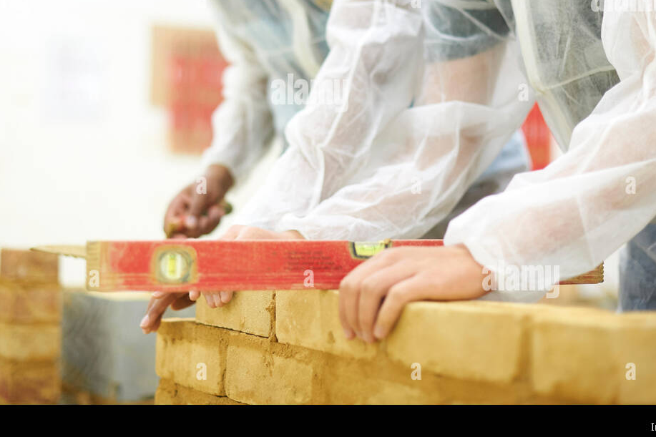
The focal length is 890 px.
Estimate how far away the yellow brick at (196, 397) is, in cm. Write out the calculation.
Edges: (153, 403), (241, 403)
Actual size: about 14.9 cm
Size in pixels = 241 - 153 = 88 px
Depth = focal length * actual size / size in pixels = 890 * 14.9 / 88 = 150.7 cm
